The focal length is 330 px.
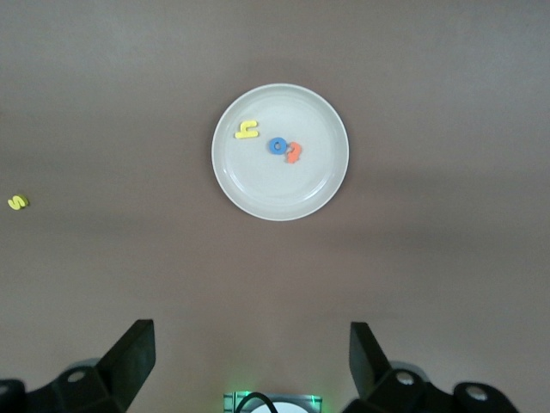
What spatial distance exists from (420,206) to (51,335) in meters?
0.70

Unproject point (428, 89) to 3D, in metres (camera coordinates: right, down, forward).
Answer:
(0.216, -0.168, 0.472)

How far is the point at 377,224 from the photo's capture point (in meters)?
0.54

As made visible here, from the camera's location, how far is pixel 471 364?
0.63 m

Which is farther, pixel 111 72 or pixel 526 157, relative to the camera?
pixel 526 157

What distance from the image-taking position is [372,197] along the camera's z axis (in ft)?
1.72

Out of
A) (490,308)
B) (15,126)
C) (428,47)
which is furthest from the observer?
(490,308)

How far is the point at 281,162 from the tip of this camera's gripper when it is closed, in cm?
36.2

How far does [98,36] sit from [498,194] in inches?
25.07

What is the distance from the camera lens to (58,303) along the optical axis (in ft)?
1.95

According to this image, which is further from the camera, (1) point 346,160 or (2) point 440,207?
(2) point 440,207

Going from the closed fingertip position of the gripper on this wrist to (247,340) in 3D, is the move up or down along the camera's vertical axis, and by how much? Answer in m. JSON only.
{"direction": "down", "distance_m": 0.186}

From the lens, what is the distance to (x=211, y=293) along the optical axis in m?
0.58

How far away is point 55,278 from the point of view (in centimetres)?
57.8

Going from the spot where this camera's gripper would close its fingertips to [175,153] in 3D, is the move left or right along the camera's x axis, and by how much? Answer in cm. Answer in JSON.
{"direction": "left", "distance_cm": 14.3}

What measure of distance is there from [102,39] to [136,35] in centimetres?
4.7

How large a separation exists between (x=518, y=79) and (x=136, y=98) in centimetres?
54.7

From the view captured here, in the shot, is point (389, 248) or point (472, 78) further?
point (389, 248)

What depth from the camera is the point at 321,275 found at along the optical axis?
0.57m

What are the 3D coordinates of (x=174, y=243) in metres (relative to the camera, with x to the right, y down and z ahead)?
(-0.170, 0.059, 0.554)

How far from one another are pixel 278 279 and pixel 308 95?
0.997ft

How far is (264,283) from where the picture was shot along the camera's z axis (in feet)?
1.89

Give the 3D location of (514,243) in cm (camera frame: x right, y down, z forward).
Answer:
(39.4, 5.8, 54.7)

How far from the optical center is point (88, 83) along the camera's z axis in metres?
0.47

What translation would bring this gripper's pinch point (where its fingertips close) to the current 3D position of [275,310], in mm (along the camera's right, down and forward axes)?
(8, 123, 431)

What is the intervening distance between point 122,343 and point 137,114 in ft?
1.42

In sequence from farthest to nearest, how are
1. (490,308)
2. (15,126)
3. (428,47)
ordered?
(490,308) > (15,126) > (428,47)
